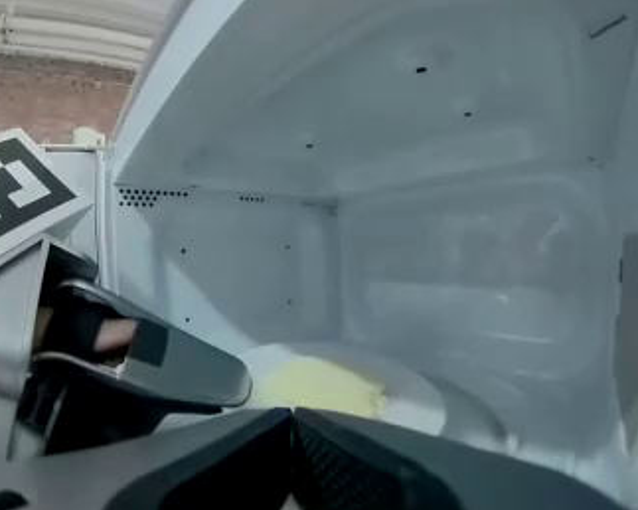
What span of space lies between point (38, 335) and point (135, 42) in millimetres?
2425

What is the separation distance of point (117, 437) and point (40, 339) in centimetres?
6.0

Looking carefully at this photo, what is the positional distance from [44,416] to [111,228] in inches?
5.25

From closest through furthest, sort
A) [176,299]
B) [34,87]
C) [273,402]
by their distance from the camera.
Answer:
[273,402] → [176,299] → [34,87]

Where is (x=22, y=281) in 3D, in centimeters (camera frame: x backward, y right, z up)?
(-7.5, -10.2, -0.9)

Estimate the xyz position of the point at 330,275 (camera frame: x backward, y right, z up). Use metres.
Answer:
(-0.346, 0.014, -0.024)

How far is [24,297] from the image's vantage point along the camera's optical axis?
7.4 centimetres

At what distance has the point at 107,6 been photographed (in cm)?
147.3

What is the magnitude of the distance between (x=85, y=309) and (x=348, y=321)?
0.956 feet

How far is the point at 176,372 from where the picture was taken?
0.121 metres

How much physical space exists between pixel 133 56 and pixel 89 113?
530mm

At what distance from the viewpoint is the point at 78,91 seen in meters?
1.627

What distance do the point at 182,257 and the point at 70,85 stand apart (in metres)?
2.495

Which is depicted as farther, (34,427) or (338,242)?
(338,242)

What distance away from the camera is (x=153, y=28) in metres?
1.827

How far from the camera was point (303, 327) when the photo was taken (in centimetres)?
32.7

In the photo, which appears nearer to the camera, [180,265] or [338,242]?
[180,265]

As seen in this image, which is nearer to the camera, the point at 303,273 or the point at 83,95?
the point at 303,273

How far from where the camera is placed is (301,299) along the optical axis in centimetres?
32.5

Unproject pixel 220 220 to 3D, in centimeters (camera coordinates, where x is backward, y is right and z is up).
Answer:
(-25.1, -8.6, 3.1)

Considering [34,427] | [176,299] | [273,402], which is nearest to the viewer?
[34,427]

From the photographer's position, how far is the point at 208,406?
0.429 ft

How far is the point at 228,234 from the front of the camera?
10.21 inches
